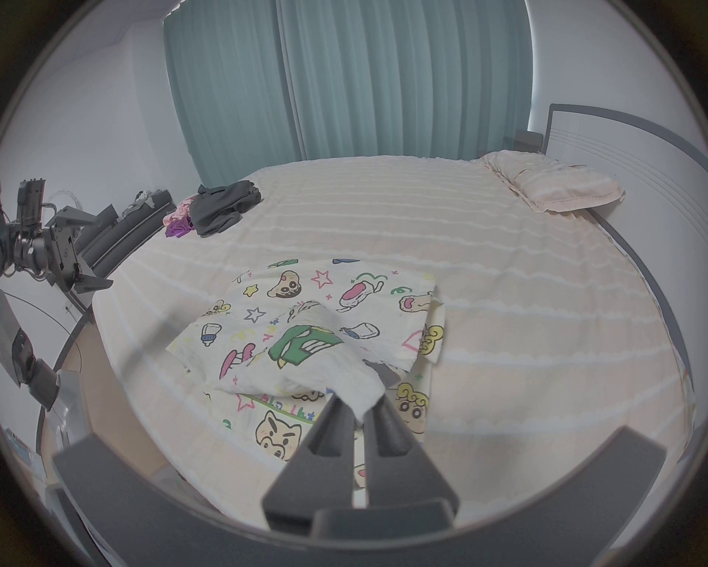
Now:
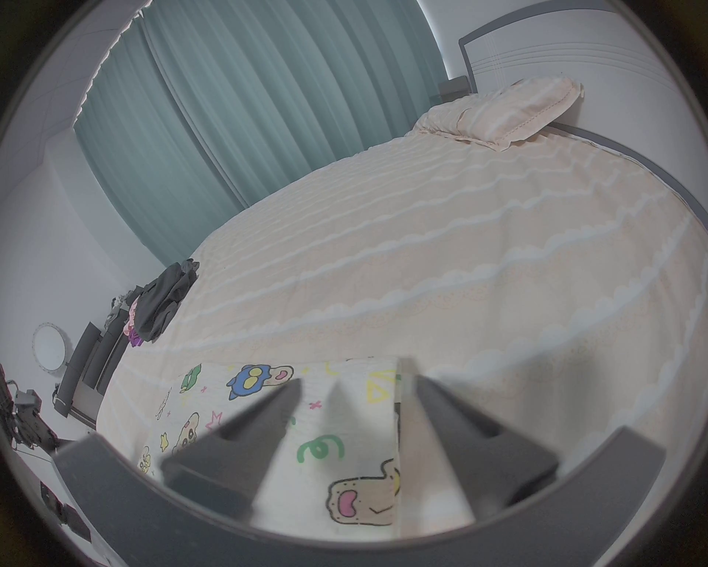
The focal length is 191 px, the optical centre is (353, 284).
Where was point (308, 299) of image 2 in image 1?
[390, 247]
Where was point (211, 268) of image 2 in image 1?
[279, 198]
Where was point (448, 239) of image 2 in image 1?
[480, 249]
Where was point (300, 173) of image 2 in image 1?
[366, 150]
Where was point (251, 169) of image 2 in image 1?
[324, 127]
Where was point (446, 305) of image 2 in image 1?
[471, 277]
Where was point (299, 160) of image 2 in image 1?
[370, 139]
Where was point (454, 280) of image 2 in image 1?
[477, 268]
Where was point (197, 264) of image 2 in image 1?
[257, 189]
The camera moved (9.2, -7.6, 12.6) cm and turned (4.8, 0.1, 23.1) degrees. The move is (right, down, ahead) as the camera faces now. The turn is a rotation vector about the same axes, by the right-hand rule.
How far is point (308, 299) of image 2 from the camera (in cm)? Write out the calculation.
In image 1: (390, 247)
Lens distortion: small
Corrected for the turn = (390, 247) rotated by (-4.8, -0.1, -23.1) degrees = (375, 252)
Disparity in x = 375 - 308 = 67 px
Pixels from centre = 375 - 353 = 22 px
Depth = (focal length × move right - pixels from centre × move ahead) / disparity = (191 × 9.2 - 22 × 12.6) / 67 = (1757.2 - 277.2) / 67 = 1480 / 67 = 22.1 cm
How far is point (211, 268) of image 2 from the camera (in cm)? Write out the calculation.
In image 1: (279, 198)
Lens distortion: too large to triangulate
Depth by eye ≈ 51.4 cm
